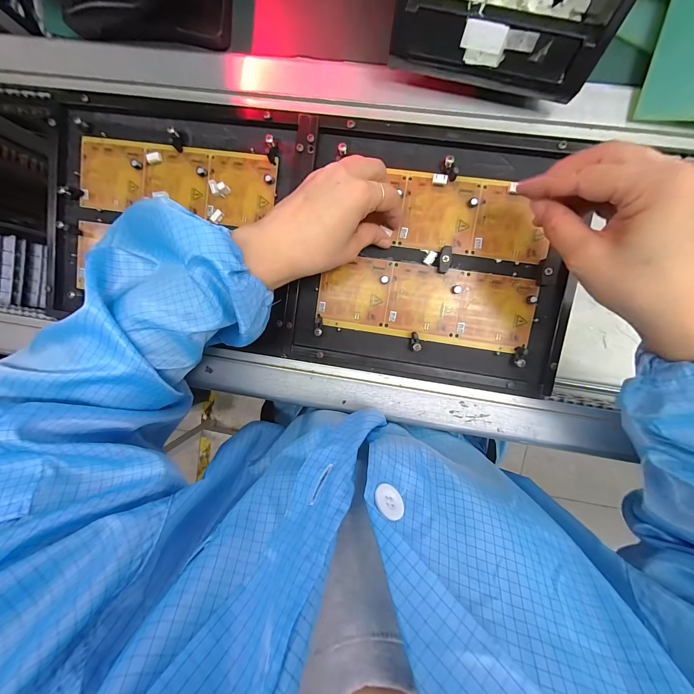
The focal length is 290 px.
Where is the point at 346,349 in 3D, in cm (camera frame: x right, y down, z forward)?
(0.0, 0.3, 30.9)

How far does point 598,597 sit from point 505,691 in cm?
9.4

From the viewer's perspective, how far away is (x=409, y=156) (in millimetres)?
282

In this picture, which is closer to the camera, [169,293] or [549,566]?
[549,566]

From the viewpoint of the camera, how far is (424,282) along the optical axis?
0.294 meters

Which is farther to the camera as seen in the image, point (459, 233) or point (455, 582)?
point (459, 233)

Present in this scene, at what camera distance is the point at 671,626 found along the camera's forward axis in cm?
17.0

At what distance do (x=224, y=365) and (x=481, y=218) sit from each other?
301 millimetres

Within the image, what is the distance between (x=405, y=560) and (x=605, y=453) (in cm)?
23.6

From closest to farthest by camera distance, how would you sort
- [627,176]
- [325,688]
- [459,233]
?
[325,688] < [627,176] < [459,233]

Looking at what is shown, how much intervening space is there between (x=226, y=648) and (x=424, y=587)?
91mm

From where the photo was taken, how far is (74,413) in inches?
7.03

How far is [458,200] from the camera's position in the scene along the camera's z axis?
0.922ft

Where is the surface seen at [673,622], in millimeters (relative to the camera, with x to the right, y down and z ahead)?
(190, 160, 170)

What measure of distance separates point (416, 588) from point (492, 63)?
0.354 meters

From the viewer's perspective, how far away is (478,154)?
28.2 centimetres

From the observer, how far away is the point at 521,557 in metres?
0.167

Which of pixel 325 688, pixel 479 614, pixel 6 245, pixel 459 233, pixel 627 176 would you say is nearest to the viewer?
pixel 325 688

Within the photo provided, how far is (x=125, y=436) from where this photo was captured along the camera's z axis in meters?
0.229

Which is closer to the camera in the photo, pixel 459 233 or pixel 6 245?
pixel 459 233

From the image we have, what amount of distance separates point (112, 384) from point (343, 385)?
0.620ft

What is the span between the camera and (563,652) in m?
0.138

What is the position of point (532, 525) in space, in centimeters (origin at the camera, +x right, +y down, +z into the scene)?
(12.0, 11.5, 18.8)
